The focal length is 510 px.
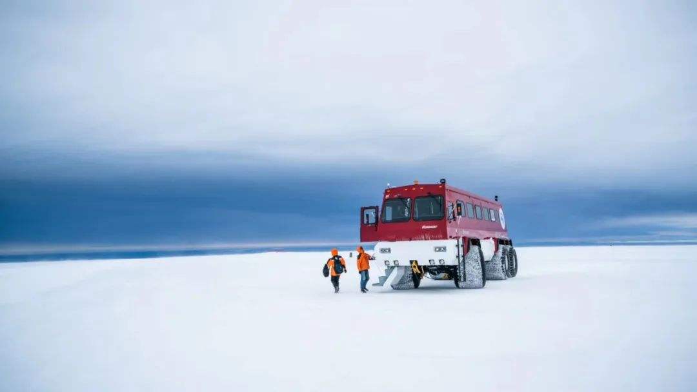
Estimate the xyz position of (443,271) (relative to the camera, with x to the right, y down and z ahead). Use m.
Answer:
(3.28, 2.59, 17.56)

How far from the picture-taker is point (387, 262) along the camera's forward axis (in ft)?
54.1

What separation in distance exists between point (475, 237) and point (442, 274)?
9.61ft

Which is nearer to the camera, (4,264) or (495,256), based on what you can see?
(495,256)

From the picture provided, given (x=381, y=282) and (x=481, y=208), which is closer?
(x=381, y=282)

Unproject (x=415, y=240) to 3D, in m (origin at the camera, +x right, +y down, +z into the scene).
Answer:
(2.12, 1.39, 16.02)

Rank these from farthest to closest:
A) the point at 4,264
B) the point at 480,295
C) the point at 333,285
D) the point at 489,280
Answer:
the point at 4,264
the point at 489,280
the point at 333,285
the point at 480,295

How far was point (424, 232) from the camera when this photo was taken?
15922mm

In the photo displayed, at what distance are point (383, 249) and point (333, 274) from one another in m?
1.80

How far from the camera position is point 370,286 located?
19875 millimetres

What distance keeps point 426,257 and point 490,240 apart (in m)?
5.65

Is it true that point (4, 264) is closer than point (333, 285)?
No

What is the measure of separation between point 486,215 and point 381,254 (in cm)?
691

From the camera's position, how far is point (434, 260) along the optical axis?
1580 cm

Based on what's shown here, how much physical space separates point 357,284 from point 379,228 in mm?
4971

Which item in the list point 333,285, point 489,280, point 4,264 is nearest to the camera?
point 333,285

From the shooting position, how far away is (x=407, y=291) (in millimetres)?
18156

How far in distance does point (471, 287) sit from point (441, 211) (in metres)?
3.70

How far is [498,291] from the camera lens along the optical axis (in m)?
16.7

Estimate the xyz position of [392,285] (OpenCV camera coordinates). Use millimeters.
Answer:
(1584, 3203, 18250)

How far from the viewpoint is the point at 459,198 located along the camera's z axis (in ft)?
57.7

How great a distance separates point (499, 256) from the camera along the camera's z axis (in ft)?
71.1

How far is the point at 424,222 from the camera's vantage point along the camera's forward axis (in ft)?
52.5
